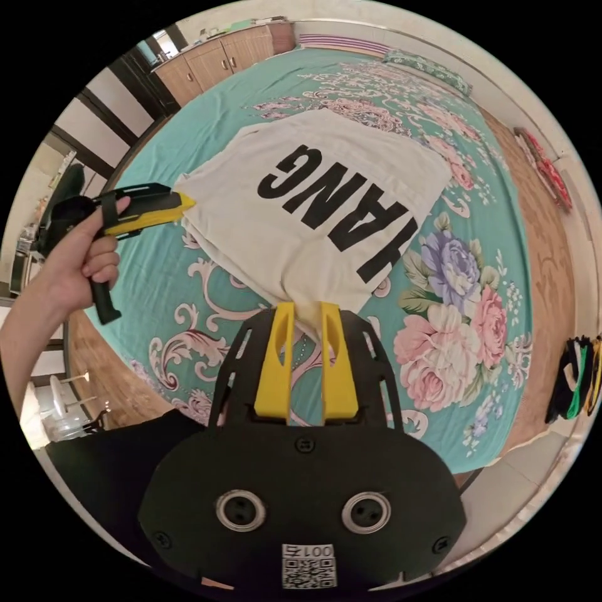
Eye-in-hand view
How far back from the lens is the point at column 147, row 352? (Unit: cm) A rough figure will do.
20 centimetres.
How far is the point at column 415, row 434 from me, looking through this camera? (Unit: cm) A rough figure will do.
17 centimetres.
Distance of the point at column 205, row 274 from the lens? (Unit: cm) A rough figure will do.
21 centimetres.
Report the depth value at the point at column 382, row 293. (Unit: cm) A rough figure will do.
20 centimetres.
